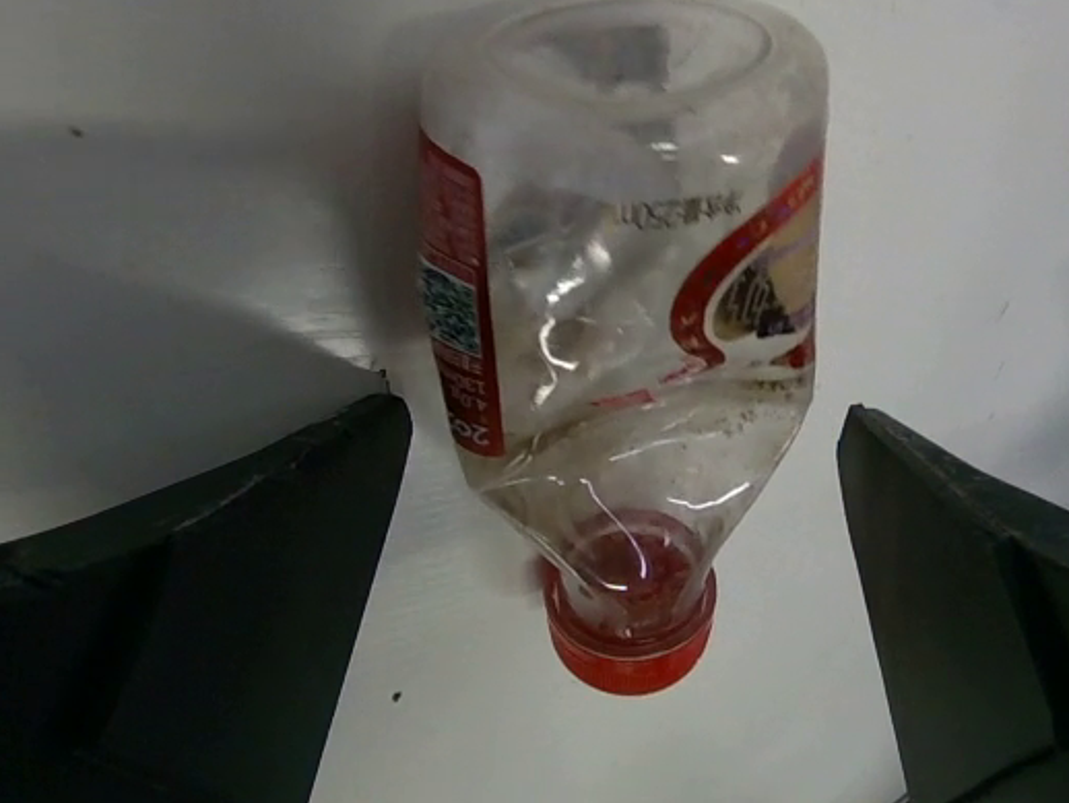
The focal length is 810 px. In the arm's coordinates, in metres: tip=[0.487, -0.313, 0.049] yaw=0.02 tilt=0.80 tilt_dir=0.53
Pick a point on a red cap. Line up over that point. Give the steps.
Red cap: at (611, 665)
Spot straight below the gripper: (617, 418)
Gap right in the picture ≈ -0.007 m
Gap up in the picture ≈ -0.060 m
Picture right, in the arm's axes = (cos(yaw), sin(yaw)) = (cos(0.02), sin(0.02)) = (1.000, 0.020)
Picture up, in the arm's axes = (-sin(yaw), cos(yaw)) = (-0.020, 1.000)
Move = gap right × picture right + gap up × picture up = -0.007 × (1.000, 0.020) + (-0.060) × (-0.020, 1.000) = (-0.006, -0.060) m
New position = tip + move = (0.487, -0.313) + (-0.006, -0.060) = (0.481, -0.373) m
Length of the move = √((-0.006)² + (-0.060)²) = 0.060 m
Lined up already (within 0.02 m)? 0.060 ≥ 0.02, so no
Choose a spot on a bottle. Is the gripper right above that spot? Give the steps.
Bottle: at (624, 139)
Spot straight below the gripper: (617, 418)
Gap right in the picture ≈ -0.006 m
Gap up in the picture ≈ 0.055 m
Picture right, in the arm's axes = (cos(yaw), sin(yaw)) = (cos(0.02), sin(0.02)) = (1.000, 0.020)
Picture up, in the arm's axes = (-sin(yaw), cos(yaw)) = (-0.020, 1.000)
Move = gap right × picture right + gap up × picture up = -0.006 × (1.000, 0.020) + 0.055 × (-0.020, 1.000) = (-0.007, 0.055) m
New position = tip + move = (0.487, -0.313) + (-0.007, 0.055) = (0.480, -0.258) m
Length of the move = √((-0.007)² + 0.055²) = 0.055 m
Lined up (within 0.02 m)? 0.055 ≥ 0.02, so no
